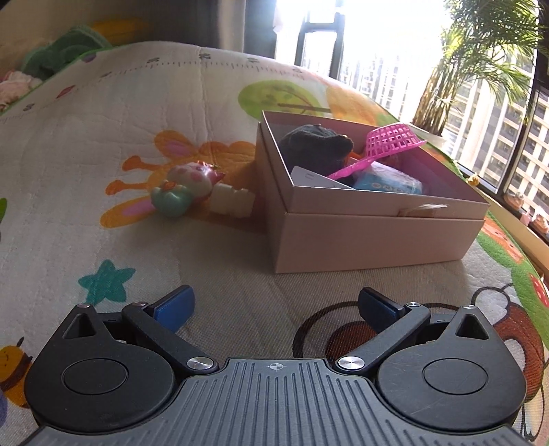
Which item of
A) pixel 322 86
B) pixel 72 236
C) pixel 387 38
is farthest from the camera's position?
pixel 387 38

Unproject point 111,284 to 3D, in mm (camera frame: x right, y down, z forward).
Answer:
(-115, 41, 150)

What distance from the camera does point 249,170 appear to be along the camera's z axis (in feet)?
1.00

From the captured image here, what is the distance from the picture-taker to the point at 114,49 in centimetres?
45.8

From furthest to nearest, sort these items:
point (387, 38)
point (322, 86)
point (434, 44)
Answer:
point (387, 38)
point (434, 44)
point (322, 86)

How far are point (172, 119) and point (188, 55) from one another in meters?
0.18

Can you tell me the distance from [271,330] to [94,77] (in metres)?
0.55

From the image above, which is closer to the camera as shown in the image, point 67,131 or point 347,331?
point 347,331

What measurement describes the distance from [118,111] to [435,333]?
1.393ft

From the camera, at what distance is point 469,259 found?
216 millimetres

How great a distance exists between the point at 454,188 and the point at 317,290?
19.8 cm

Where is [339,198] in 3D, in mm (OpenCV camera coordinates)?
(38, -16, 146)

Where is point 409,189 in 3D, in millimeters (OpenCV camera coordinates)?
(128, -35, 220)

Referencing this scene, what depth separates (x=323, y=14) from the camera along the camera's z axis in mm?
2131

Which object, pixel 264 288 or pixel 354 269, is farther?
pixel 354 269

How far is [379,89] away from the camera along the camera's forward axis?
205.9 centimetres

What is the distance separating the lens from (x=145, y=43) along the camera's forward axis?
45.3cm

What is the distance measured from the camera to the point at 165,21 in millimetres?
715

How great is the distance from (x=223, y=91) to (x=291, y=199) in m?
0.33

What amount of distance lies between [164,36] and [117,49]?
439 millimetres

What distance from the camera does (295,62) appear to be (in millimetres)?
2814

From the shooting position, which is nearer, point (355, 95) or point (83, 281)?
point (83, 281)

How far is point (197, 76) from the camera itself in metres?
0.37
